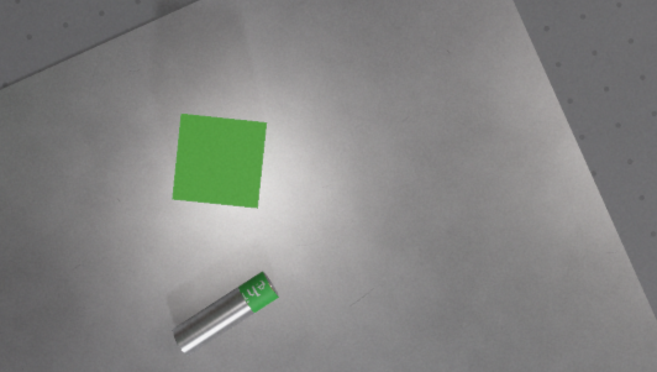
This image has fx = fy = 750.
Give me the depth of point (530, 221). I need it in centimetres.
approx. 36.6 cm
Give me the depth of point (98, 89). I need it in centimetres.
approx. 34.2 cm
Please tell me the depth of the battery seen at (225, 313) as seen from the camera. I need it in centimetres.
approx. 34.0 cm
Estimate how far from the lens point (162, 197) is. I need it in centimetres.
approx. 34.8 cm
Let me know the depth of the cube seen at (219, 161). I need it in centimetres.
approx. 31.3 cm
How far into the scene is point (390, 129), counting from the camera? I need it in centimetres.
approx. 35.7 cm
